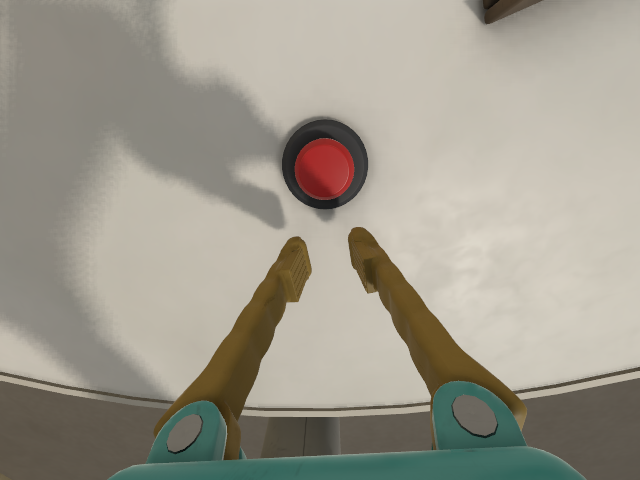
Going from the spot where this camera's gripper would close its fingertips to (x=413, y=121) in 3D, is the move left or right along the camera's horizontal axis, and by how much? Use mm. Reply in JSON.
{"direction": "right", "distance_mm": 65}

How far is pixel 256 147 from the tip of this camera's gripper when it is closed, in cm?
10.5

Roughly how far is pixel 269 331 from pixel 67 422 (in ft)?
8.928

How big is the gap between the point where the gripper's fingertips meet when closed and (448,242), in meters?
0.122

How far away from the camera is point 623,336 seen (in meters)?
0.259

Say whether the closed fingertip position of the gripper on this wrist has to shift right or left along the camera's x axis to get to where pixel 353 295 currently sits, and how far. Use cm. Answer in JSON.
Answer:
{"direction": "right", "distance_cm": 2.9}

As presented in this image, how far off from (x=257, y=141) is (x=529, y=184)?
22.9 centimetres

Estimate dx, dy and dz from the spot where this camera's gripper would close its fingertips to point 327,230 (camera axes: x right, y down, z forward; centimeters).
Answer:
(0.0, -1.8, 4.4)

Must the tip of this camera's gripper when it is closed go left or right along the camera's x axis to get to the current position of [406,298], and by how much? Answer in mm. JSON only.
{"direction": "right", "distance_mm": 30}

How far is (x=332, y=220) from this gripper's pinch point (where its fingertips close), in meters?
0.048

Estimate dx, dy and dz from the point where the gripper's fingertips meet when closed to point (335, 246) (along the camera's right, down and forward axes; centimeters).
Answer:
(0.8, -0.3, 5.0)

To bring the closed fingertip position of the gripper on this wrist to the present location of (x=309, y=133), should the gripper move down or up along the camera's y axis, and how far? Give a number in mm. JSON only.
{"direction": "up", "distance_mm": 90}

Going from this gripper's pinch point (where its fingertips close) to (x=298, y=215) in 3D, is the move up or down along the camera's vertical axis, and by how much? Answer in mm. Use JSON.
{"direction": "up", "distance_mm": 32}

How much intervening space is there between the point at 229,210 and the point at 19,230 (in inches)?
8.46

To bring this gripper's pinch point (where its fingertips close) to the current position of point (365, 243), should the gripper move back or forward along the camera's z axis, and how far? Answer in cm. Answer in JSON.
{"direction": "back", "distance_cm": 2.4}

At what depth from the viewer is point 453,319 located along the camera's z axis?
10.14 inches

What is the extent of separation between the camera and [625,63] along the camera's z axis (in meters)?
0.162

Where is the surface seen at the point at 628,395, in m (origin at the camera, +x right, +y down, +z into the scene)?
(1.811, 0.913, 1.380)

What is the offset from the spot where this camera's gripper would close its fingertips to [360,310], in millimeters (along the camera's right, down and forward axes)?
(37, 68, 81)

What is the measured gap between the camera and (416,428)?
5.194 feet
